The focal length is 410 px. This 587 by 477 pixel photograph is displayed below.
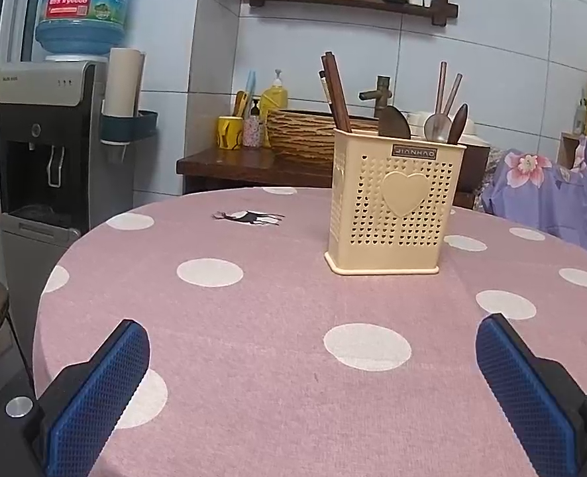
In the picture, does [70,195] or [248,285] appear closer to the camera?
[248,285]

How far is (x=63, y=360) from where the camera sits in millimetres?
251

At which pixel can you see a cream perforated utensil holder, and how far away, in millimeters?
(392, 207), 428 millimeters

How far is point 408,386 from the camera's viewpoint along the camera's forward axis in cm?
26.9

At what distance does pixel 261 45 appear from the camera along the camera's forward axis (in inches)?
53.11

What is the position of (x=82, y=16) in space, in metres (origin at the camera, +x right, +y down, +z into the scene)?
(-0.532, -0.531, 0.796)

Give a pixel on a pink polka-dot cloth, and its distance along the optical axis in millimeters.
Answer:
(287,344), 313 millimeters

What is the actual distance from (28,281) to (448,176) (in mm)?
1100

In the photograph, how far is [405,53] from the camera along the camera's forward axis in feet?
4.234

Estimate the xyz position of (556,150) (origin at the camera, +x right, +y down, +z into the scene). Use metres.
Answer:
(1.016, -0.325, 1.311)

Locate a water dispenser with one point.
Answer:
(61, 136)

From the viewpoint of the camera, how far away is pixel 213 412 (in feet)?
0.763

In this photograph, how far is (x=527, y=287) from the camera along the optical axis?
43.4cm

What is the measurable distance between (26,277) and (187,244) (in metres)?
0.806

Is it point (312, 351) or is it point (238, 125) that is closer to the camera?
point (312, 351)

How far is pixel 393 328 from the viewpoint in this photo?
1.128 ft

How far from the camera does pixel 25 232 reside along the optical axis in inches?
36.59

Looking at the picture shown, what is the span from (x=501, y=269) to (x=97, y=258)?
49.9 cm

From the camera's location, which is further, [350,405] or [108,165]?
[108,165]

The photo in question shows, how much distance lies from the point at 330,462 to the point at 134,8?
1.210 m
